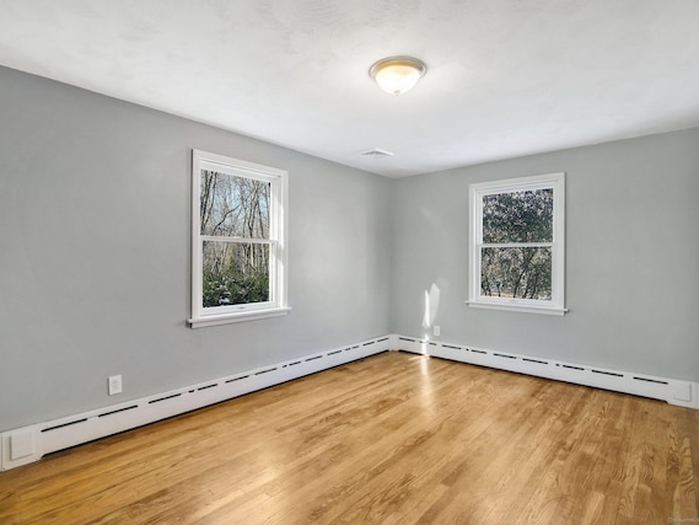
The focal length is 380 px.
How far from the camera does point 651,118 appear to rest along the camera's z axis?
10.6 ft

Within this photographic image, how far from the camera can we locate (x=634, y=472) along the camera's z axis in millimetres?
2362

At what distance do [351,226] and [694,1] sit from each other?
3546mm

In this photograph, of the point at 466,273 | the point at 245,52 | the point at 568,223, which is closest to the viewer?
the point at 245,52

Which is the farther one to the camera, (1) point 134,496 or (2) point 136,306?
(2) point 136,306

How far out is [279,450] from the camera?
8.44 ft

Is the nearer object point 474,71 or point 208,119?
point 474,71

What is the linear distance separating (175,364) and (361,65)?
2657 mm

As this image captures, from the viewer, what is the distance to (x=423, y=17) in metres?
1.88

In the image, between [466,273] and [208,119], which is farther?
[466,273]

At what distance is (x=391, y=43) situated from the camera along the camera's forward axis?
2.10m

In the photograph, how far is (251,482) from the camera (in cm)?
220

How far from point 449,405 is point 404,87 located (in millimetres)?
2631

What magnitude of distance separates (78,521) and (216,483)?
663 mm

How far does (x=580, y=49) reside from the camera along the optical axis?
218 cm

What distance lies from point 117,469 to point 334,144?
324 cm

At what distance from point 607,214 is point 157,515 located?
4.40 m

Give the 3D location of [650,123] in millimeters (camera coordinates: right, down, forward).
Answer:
(2587, -1195, 3357)

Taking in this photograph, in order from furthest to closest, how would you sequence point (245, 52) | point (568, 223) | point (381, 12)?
point (568, 223)
point (245, 52)
point (381, 12)

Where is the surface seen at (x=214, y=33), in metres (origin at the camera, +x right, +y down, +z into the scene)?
(-0.72, -1.21, 2.00)

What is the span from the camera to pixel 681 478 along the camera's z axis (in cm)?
230

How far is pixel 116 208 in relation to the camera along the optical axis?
2.78 metres

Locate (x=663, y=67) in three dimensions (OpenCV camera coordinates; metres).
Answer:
(1.92, -1.19, 2.39)
